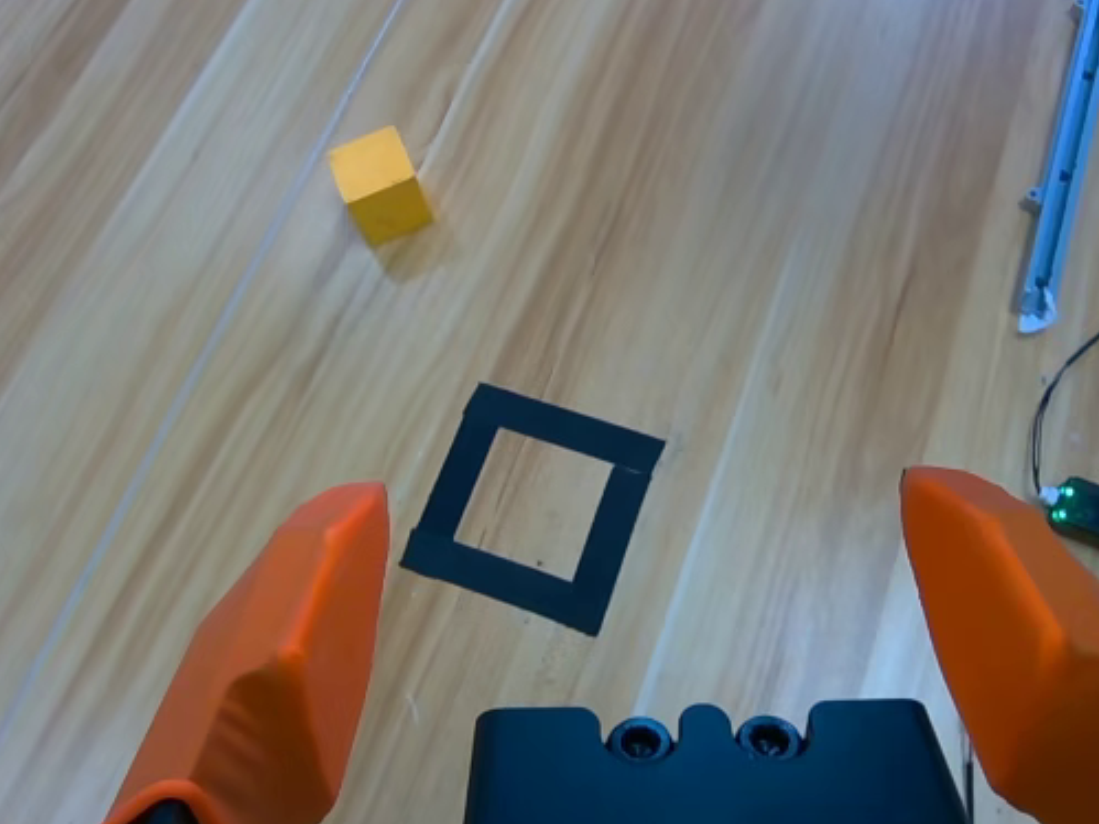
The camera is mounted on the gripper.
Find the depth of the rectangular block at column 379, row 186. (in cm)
44.9 cm.
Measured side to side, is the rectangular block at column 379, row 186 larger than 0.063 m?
Nope.
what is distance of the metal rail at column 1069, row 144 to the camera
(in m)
0.450 m.
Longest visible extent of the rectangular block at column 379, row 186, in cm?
5.4 cm.
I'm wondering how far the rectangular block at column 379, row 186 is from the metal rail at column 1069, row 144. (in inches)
14.2 in.
